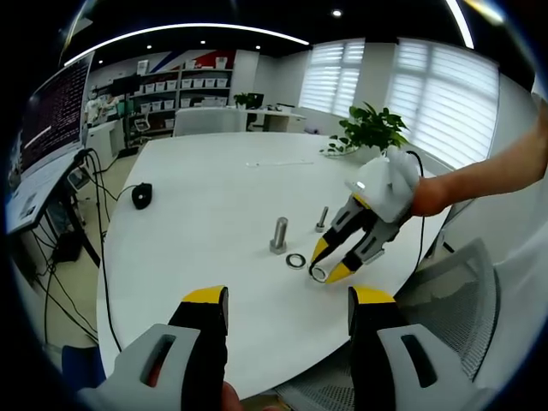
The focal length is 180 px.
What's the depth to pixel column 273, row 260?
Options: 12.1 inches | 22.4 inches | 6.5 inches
12.1 inches

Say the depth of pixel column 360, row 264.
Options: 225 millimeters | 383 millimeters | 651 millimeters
225 millimeters

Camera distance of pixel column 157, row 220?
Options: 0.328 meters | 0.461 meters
0.328 meters

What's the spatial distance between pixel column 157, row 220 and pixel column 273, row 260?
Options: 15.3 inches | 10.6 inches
10.6 inches

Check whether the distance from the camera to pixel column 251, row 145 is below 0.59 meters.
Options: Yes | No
No

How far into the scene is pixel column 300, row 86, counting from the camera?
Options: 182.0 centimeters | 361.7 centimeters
361.7 centimeters

